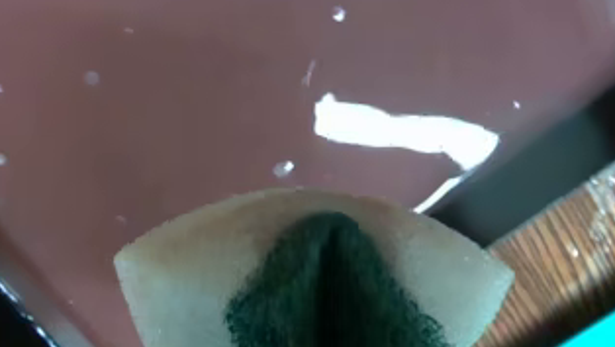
farther target (the folded sponge at pixel (326, 334), the maroon tray at pixel (220, 32)) = The maroon tray.
less depth (point (431, 148) vs point (568, 193)) = Point (568, 193).
viewer distance to point (449, 159) = 0.240 meters.
range to point (145, 197) = 0.233 meters.
range to point (106, 306) = 0.241 meters.
point (155, 59) camera depth = 0.224 meters.
lens-to-point (300, 57) distance = 0.228 meters.
